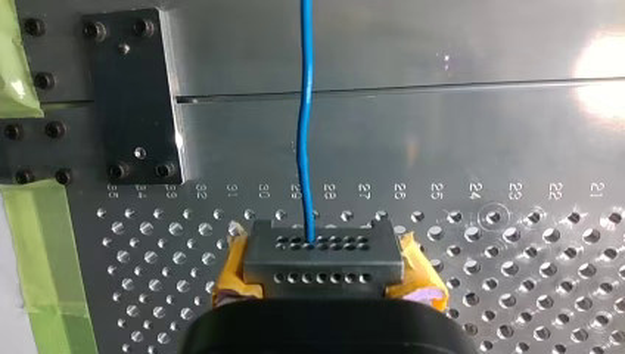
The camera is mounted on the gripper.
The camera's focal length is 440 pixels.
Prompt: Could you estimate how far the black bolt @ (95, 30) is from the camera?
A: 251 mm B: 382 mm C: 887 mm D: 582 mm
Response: A

